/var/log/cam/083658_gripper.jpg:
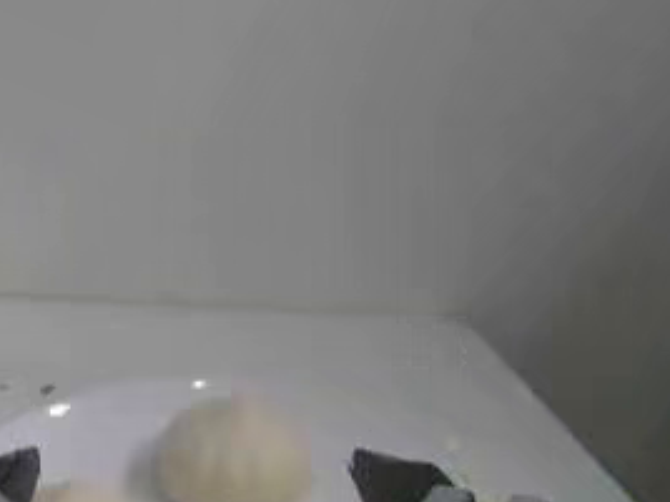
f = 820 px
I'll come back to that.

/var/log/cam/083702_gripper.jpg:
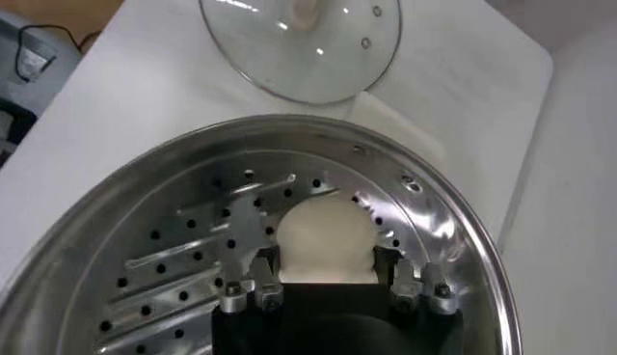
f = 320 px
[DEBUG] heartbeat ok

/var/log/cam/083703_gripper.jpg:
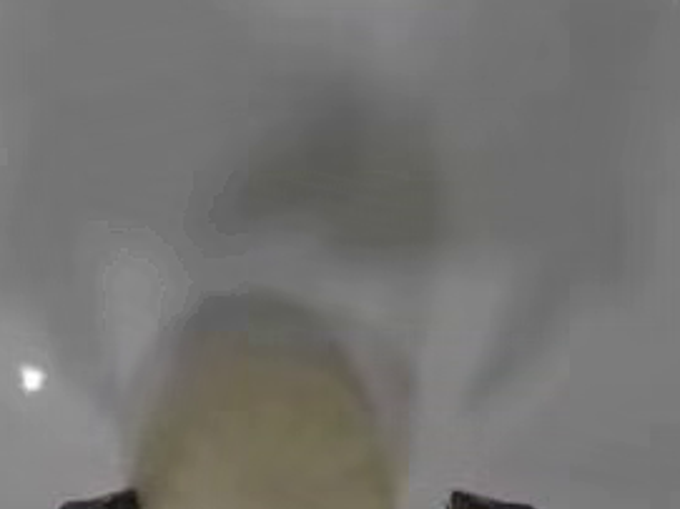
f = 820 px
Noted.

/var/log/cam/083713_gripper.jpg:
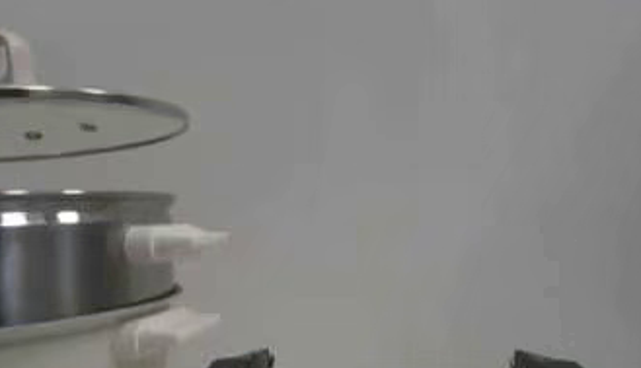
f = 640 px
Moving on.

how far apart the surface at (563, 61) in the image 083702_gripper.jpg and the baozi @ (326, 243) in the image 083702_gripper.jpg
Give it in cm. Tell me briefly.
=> Roughly 60.4 centimetres.
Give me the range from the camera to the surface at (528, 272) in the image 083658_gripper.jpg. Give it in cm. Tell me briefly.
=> Looks like 76.7 centimetres.
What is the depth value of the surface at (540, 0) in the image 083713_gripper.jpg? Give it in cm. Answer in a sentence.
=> It's about 74.0 centimetres away.
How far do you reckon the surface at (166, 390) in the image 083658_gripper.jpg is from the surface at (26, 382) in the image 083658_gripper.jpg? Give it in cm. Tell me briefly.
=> roughly 10.9 centimetres
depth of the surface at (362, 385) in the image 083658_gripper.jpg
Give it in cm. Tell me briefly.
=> Depth: 60.0 centimetres.
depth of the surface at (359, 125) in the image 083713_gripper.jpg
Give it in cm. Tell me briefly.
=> 75.8 centimetres, roughly.
